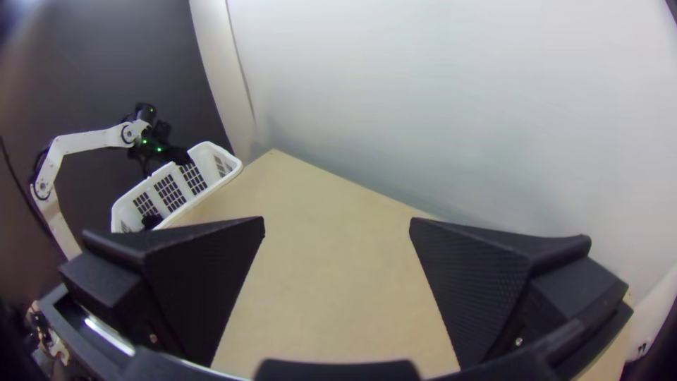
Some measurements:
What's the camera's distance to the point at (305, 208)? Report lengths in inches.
approximately 22.8 in
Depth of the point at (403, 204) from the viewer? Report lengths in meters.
approximately 0.545 m
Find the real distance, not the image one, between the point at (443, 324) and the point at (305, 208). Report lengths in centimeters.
approximately 40.2 cm
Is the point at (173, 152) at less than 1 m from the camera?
yes
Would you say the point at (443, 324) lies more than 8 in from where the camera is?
yes
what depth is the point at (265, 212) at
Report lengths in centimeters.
approximately 58.7 cm
